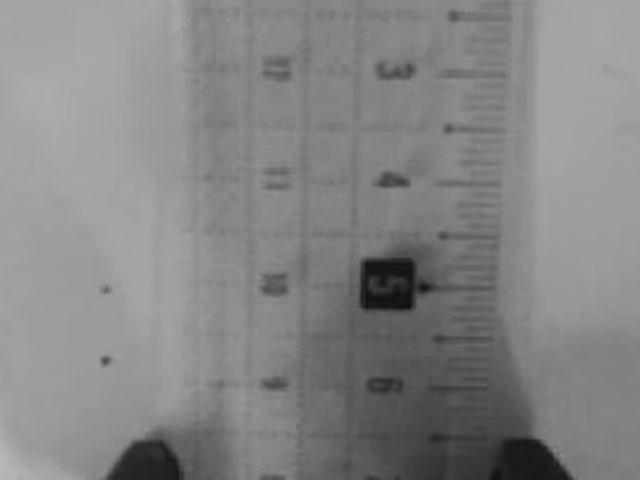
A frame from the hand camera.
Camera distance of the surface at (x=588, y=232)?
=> 10.7 centimetres
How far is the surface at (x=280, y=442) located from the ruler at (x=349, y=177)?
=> 2.6 centimetres
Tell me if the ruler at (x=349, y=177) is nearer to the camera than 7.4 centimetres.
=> no
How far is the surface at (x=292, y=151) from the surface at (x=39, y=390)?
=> 3.6 centimetres
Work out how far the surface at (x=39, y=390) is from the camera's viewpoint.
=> 11.5 centimetres
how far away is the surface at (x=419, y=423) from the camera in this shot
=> 10.9 centimetres
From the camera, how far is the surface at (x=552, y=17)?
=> 10.1 centimetres
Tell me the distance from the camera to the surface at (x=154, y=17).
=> 10.0 centimetres
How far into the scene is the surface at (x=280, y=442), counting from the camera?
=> 10.9 centimetres
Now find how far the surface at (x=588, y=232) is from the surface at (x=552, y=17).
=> 2.0 centimetres
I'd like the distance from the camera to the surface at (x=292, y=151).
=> 10.1 centimetres
